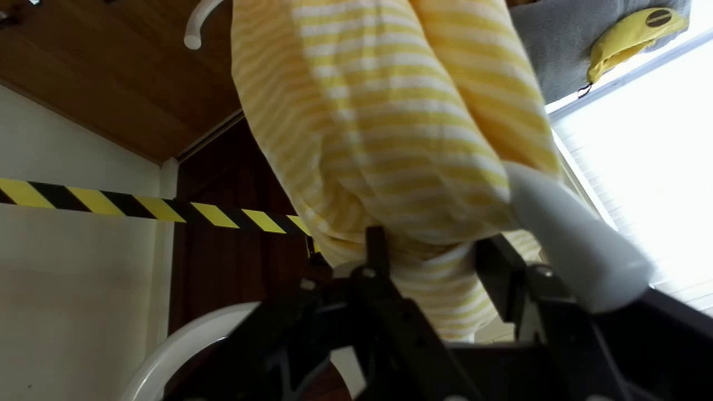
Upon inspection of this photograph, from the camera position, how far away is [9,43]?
1285mm

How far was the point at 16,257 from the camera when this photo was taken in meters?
1.227

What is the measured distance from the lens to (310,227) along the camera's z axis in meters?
0.180

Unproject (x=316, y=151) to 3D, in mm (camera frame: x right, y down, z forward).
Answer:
(-17, -20, 161)

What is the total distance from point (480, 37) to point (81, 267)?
1.587 meters

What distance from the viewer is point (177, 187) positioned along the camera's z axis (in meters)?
1.796

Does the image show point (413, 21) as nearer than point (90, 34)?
Yes

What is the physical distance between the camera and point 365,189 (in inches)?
5.94

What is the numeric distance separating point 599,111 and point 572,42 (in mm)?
241

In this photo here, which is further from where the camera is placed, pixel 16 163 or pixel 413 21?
pixel 16 163

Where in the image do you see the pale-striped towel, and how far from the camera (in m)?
[390,112], 0.134 m

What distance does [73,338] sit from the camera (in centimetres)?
125.1

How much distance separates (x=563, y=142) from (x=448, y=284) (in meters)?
0.966

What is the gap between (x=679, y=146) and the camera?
0.858 m

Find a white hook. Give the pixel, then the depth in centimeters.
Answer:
(579, 240), 9.8 centimeters

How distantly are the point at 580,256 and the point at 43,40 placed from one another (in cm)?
168.6

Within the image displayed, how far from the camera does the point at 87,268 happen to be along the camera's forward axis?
1.380 meters

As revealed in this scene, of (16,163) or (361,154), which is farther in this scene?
(16,163)

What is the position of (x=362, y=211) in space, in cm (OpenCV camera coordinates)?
(0.1, 0.3, 16.0)
